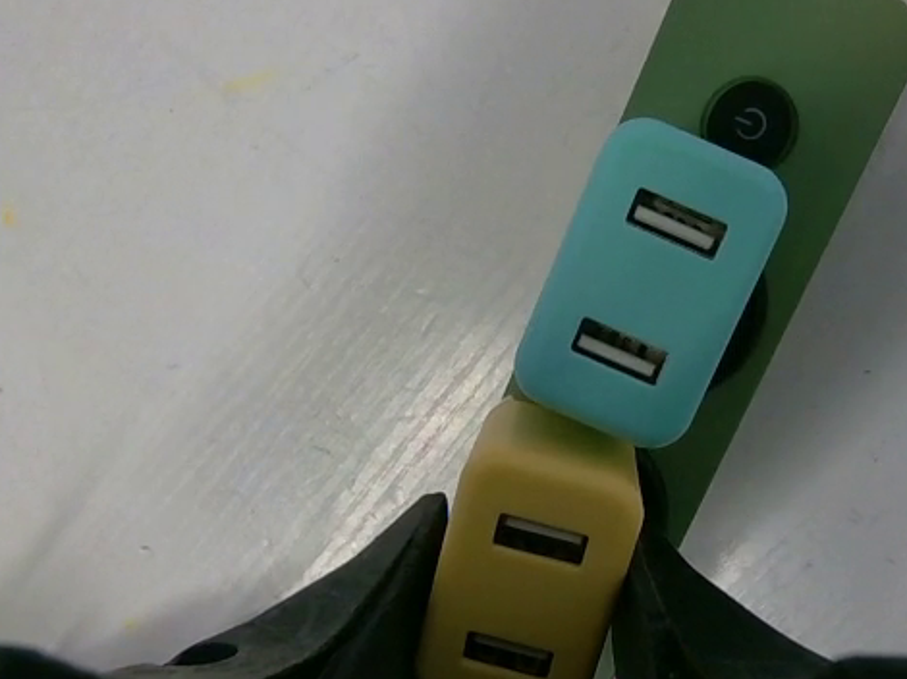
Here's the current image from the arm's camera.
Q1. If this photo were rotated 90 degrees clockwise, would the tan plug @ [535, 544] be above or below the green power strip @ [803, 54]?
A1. Above.

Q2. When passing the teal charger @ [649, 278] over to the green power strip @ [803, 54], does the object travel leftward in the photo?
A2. No.

